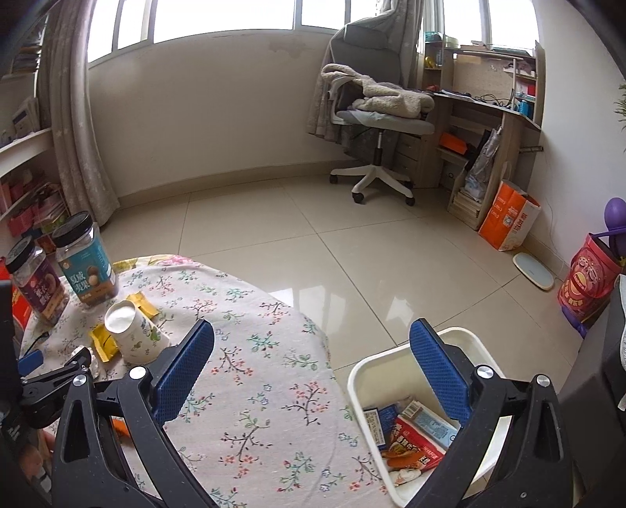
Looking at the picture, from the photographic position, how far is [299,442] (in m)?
0.197

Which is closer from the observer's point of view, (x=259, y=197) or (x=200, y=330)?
(x=200, y=330)

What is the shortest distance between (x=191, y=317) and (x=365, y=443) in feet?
0.952

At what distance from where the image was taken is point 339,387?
0.263 metres

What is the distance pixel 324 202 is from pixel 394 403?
3.471 ft

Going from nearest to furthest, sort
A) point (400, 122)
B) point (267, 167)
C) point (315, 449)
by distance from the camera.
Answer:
1. point (315, 449)
2. point (400, 122)
3. point (267, 167)

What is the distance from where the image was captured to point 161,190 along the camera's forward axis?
1.311 m

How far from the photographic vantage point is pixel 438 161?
4.964 ft

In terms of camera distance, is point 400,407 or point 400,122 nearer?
point 400,407

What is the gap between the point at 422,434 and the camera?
304 millimetres

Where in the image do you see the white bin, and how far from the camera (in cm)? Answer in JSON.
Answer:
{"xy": [363, 375], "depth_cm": 28.1}

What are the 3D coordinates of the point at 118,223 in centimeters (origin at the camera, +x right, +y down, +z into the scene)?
(-118.0, -19.3, 109.8)

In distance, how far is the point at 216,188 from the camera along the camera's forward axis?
1.431 metres

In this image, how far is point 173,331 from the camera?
11.90 inches

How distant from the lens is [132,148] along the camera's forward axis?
106.9 centimetres

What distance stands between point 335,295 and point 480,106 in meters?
1.339

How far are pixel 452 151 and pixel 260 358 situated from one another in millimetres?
1685

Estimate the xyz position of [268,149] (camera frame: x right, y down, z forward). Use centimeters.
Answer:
(-29.3, -69.1, 144.9)
